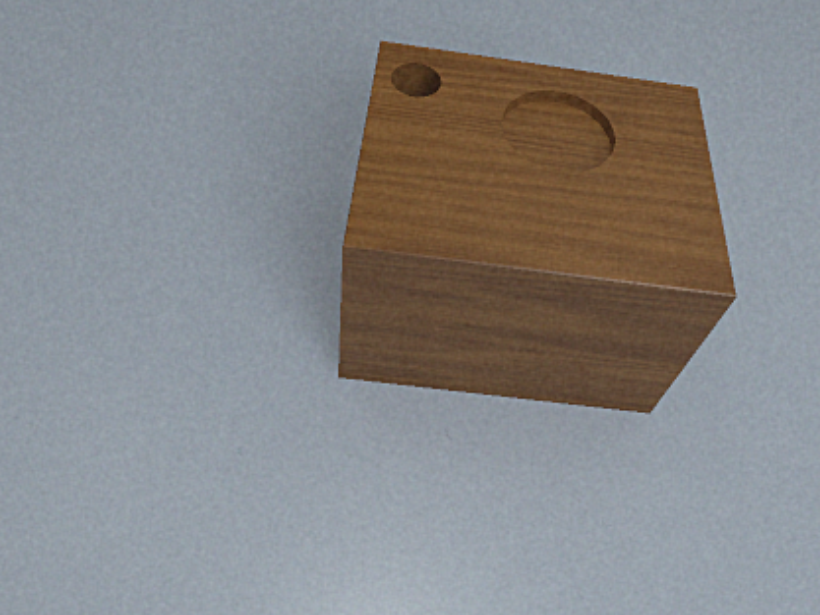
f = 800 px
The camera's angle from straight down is 34°.
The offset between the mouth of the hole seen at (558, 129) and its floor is 0.5 cm.
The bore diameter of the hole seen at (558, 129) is 3.7 cm.
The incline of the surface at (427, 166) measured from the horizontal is 0°.
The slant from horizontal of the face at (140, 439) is 0°.
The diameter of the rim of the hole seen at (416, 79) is 1.7 cm.
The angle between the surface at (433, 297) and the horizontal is 90°.
